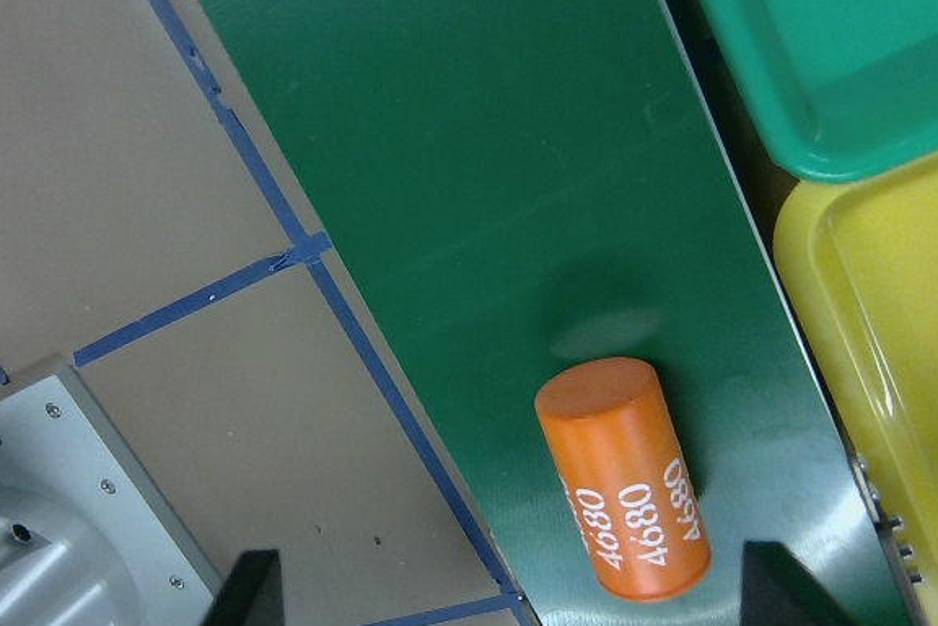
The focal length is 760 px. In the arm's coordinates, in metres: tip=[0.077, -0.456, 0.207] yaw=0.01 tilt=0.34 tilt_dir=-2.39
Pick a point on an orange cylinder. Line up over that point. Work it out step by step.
Orange cylinder: pixel (601, 411)
Spot straight below the gripper: (576, 319)
Error right in the picture ≈ 0.013 m
Error up in the picture ≈ -0.019 m
Picture right, in the arm's axes = (cos(yaw), sin(yaw)) = (cos(0.01), sin(0.01)) = (1.000, 0.010)
Picture up, in the arm's axes = (-sin(yaw), cos(yaw)) = (-0.010, 1.000)
Move = error right × picture right + error up × picture up = 0.013 × (1.000, 0.010) + (-0.019) × (-0.010, 1.000) = (0.013, -0.019) m
Target = tip + move = (0.077, -0.456) + (0.013, -0.019) = (0.090, -0.475) m
Distance to move = √(0.013² + (-0.019)²) = 0.023 m
Lined up already (within 0.02 m)? 0.023 ≥ 0.02, so no
